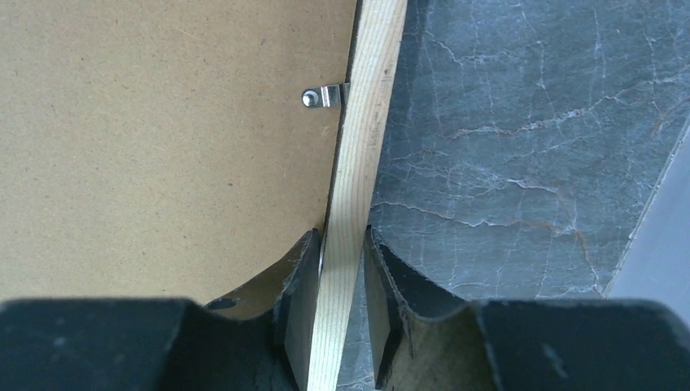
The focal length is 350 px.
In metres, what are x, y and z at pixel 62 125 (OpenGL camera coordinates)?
(-0.111, 0.028, -0.138)

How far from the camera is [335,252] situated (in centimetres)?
14.3

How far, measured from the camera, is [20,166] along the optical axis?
14.3 cm

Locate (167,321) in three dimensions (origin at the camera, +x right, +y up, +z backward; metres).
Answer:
(-0.017, -0.012, -0.033)

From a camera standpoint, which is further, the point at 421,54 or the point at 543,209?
the point at 543,209

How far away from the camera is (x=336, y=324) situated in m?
0.154

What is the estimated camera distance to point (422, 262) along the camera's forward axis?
0.166 m

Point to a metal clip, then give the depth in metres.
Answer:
(322, 98), 0.136 metres

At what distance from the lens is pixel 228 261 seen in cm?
16.0

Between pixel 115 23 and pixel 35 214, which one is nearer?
pixel 115 23

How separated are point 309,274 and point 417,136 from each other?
0.074m

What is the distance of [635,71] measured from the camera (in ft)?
0.458

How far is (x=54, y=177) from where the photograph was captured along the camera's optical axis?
14.5 cm

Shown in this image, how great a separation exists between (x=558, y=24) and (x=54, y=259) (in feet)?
0.770

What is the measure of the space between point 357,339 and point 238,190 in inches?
3.80

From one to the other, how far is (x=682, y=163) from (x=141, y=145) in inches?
9.04

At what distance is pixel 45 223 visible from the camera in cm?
15.1
